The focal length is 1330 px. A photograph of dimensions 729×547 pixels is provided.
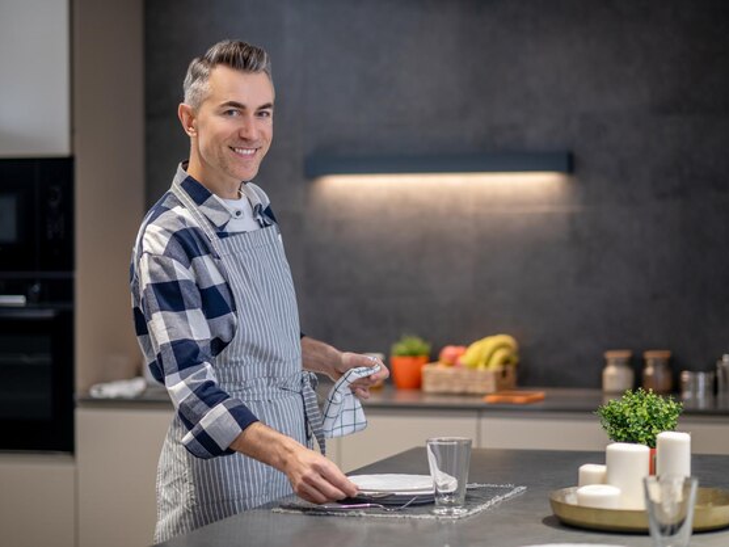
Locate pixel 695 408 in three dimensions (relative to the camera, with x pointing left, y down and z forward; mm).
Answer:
(-1005, 410, 4045)

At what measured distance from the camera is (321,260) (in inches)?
195

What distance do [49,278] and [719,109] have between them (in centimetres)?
237

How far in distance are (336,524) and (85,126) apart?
117 inches

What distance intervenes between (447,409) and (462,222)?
0.84 m

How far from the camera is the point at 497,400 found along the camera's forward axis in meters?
4.25

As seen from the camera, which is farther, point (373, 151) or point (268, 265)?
point (373, 151)

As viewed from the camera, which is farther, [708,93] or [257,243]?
[708,93]

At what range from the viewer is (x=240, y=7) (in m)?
5.02

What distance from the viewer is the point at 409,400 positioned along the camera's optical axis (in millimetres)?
4308

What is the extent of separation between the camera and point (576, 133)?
470 centimetres

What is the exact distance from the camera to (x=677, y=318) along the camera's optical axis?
4.62 m

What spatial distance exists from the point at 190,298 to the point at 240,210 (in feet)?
1.00

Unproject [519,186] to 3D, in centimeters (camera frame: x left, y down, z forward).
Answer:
(-55, -31, 476)

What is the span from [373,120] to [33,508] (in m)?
1.82

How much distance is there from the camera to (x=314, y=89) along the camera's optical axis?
4.94 metres

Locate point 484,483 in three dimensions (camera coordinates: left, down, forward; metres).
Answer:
(-0.21, 0.37, 2.32)

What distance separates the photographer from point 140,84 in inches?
200

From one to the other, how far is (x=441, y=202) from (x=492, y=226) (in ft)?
0.68

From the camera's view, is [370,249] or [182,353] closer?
[182,353]

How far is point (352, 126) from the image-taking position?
16.1 feet
